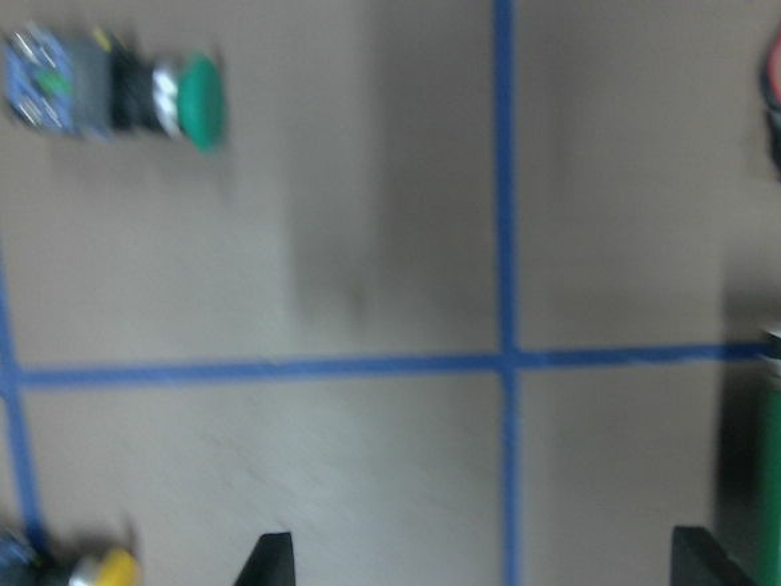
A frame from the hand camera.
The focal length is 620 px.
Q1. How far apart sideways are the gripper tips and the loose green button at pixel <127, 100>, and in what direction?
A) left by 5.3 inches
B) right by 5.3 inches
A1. A

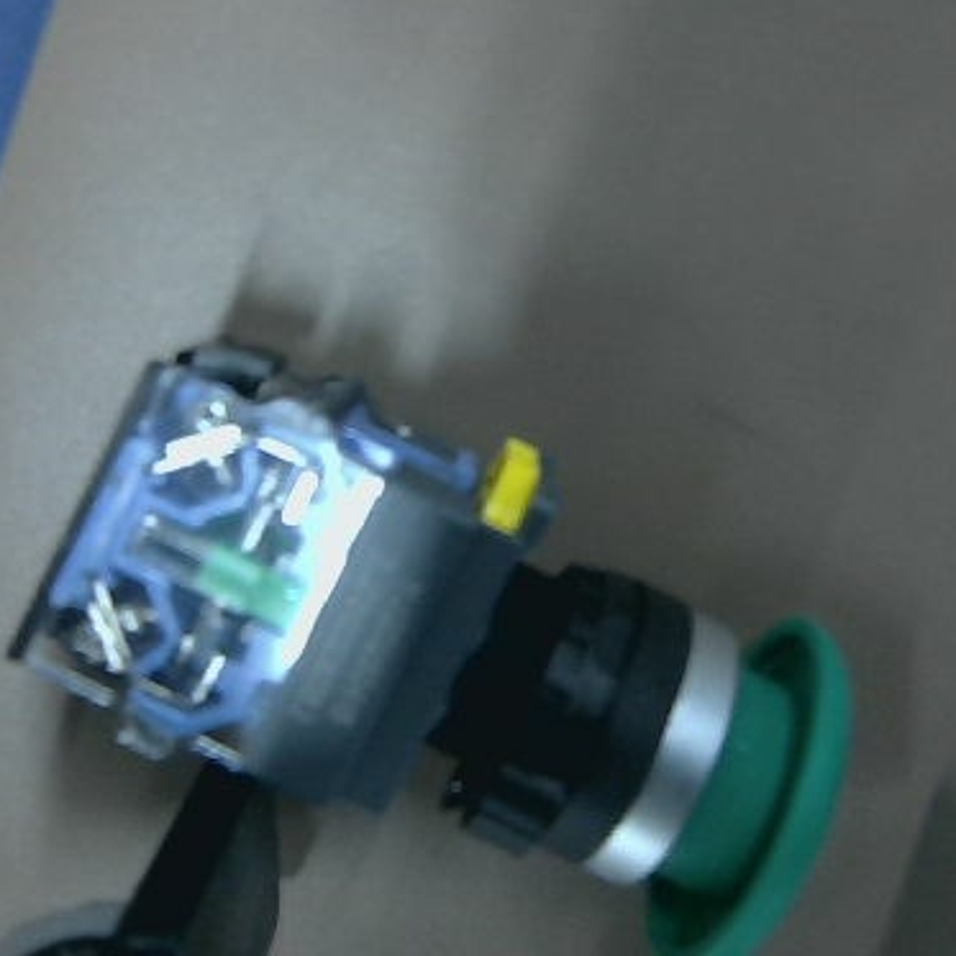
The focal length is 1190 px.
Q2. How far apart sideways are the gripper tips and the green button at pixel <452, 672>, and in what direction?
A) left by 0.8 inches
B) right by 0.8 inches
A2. A

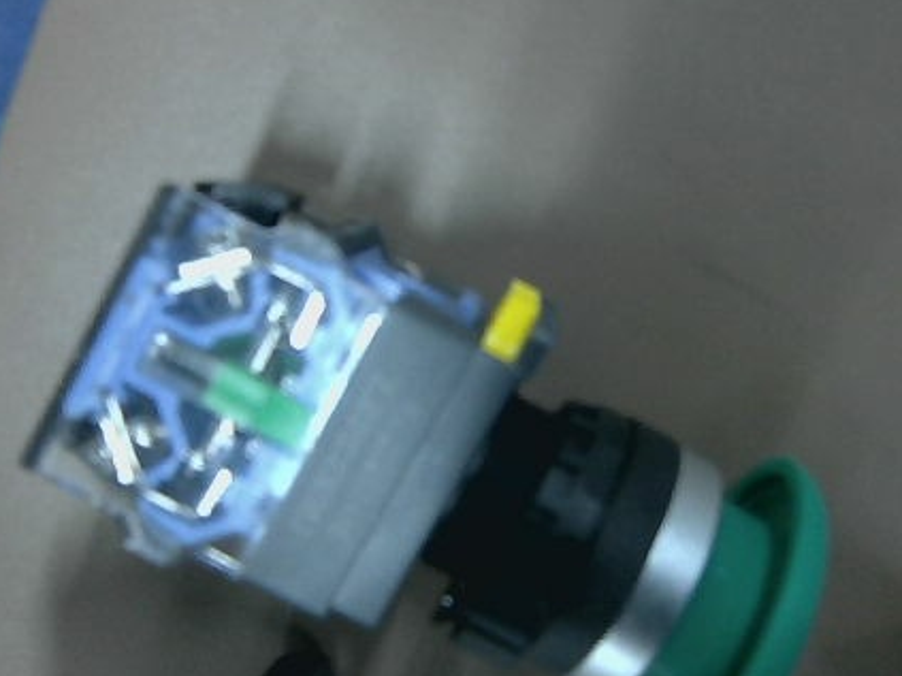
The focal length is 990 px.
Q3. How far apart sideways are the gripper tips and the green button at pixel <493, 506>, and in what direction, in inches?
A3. Left by 0.7 inches.

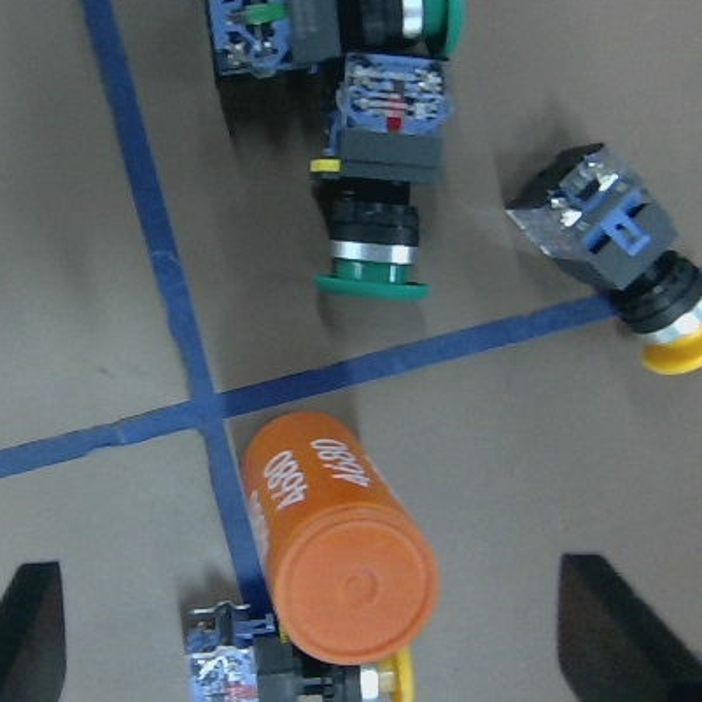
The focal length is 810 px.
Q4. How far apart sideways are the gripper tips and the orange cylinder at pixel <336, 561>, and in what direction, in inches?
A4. Right by 0.5 inches.

